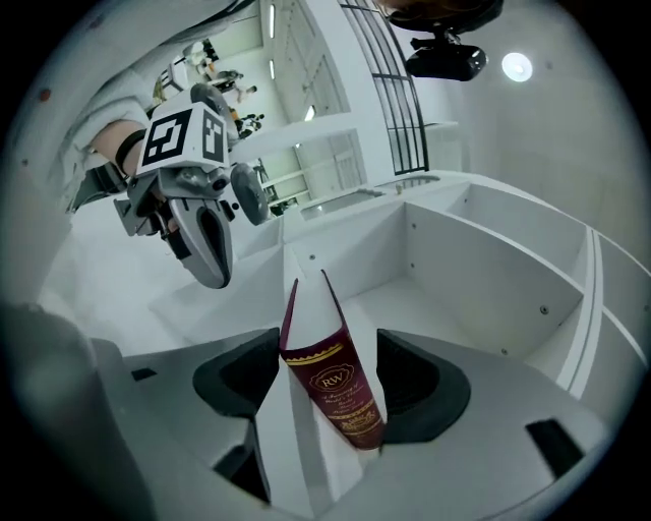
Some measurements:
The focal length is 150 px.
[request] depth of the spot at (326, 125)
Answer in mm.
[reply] 1493 millimetres.
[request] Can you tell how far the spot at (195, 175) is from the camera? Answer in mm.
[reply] 121 millimetres.
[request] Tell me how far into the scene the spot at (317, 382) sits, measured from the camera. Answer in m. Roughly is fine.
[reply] 0.08 metres.
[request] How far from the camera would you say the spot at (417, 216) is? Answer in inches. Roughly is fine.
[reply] 13 inches.
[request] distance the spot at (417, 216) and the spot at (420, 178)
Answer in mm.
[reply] 324 millimetres.
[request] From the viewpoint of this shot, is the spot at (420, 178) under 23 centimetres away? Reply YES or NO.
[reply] NO.
